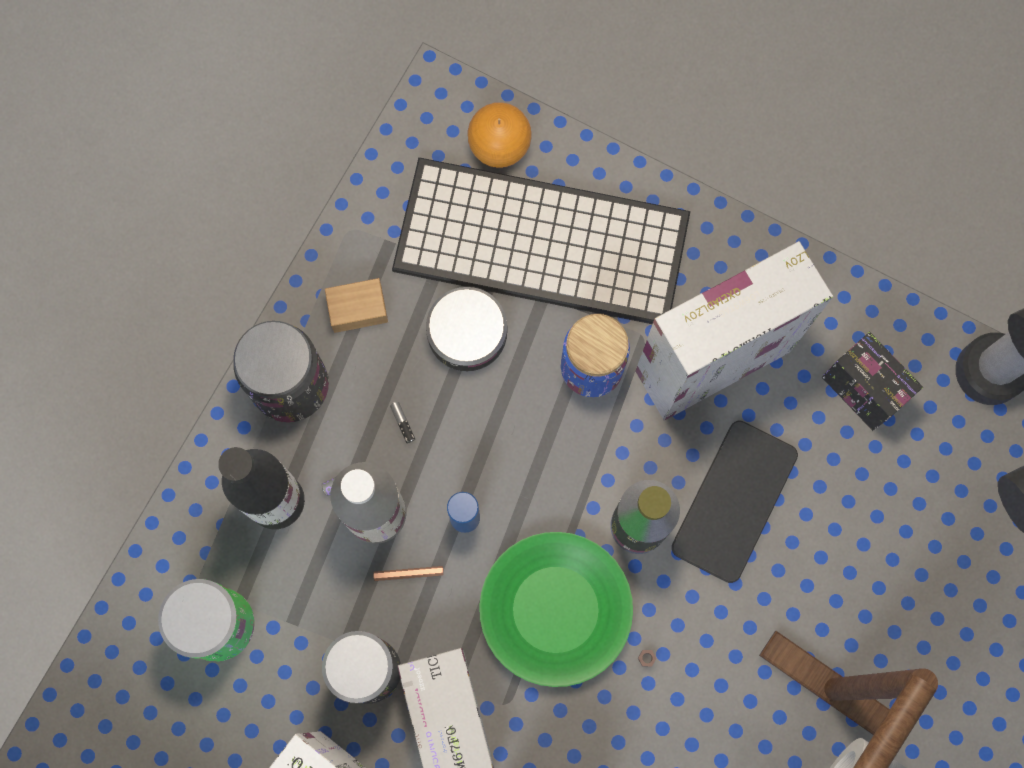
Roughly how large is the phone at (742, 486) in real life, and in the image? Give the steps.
Actual size ≈ 15.9 cm
Edges: (701, 569), (769, 434)
Apparent size = √((769 − 701)² + (569 − 434)²) = 151 px
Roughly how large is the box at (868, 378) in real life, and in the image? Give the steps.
Actual size ≈ 7.7 cm
Edges: (845, 354), (898, 409)
Apparent size = √((898 − 845)² + (409 − 354)²) = 76 px
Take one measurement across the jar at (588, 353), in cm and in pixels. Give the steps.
Actual size ≈ 6.4 cm
Edges: (563, 345), (625, 365)
Apparent size = √((625 − 563)² + (365 − 345)²) = 65 px
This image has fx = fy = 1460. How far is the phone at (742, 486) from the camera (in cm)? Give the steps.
Distance = focal length × actual size / apparent size = 1460 × 15.9 / 151 = 153.7 cm
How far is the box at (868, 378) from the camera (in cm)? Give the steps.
Distance = focal length × actual size / apparent size = 1460 × 7.7 / 76 = 147.9 cm
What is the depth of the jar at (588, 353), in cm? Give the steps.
Distance = focal length × actual size / apparent size = 1460 × 6.4 / 65 = 143.8 cm
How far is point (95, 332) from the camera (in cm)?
252.9
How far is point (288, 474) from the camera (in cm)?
141.9
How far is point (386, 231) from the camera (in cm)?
158.2
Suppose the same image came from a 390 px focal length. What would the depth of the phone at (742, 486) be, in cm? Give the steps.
Distance = focal length × actual size / apparent size = 390 × 15.9 / 151 = 41.1 cm
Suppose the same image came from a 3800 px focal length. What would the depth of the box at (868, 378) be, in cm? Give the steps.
Distance = focal length × actual size / apparent size = 3800 × 7.7 / 76 = 385.0 cm
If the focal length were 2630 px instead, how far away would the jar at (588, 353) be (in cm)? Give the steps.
Distance = focal length × actual size / apparent size = 2630 × 6.4 / 65 = 259.0 cm
